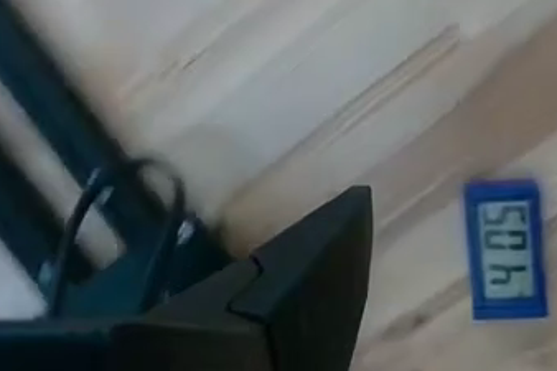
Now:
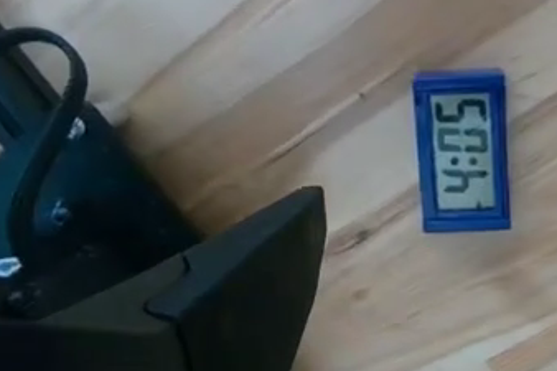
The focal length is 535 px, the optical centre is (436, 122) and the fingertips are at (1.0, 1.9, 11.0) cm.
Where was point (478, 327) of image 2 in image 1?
out of view
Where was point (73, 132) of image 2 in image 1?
[182, 237]
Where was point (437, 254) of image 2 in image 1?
[485, 338]
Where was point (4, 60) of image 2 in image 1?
[127, 184]
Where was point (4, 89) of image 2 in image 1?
[126, 203]
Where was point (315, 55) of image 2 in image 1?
[380, 168]
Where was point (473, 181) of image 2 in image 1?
[515, 275]
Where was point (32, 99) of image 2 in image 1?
[148, 215]
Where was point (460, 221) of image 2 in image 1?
[504, 309]
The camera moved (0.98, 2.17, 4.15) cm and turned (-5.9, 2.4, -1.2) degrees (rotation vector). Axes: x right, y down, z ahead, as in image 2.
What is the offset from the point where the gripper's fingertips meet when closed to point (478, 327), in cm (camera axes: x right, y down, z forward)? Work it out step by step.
In image 1: out of view, so can't triangulate
Estimated depth ≈ 23.4 cm
Right of the camera = (x - centre x) * depth / focal length = (478 - 436) * 23.4 / 535 = 1.8 cm
Down from the camera = (y - centre y) * depth / focal length = (327 - 122) * 23.4 / 535 = 9.0 cm
From the fingertips = (right, down, depth) - fingertips = (1.8, 9.0, 23.4) - (1.0, 1.9, 11.0) = (0.8, 7.1, 12.4) cm
Between the fingers? no
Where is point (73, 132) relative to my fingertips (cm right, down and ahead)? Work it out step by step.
In image 1: (182, 237)
Lens distortion: small
With the camera's turn undone = (182, 237) rotated by (5.9, -2.4, 1.2) degrees = (157, 177)
Disparity in x = 157 - 73 = 84 px
Pixels from centre = 157 - 436 = -279 px
Depth = (focal length * move right - pixels from centre * move ahead) / disparity = (535 * 0.98 - (-279) * 4.15) / 84 = (524.3 - (-1157.85)) / 84 = 1682.15 / 84 = 20.0 cm
Right of the camera = (x - centre x) * depth / focal length = (73 - 436) * 20.0 / 535 = -13.6 cm
Down from the camera = (y - centre y) * depth / focal length = (132 - 122) * 20.0 / 535 = 0.4 cm
From the fingertips = (right, down, depth) - fingertips = (-13.6, 0.4, 20.0) - (1.0, 1.9, 11.0) = (-14.6, -1.5, 9.0) cm
Between the fingers? no
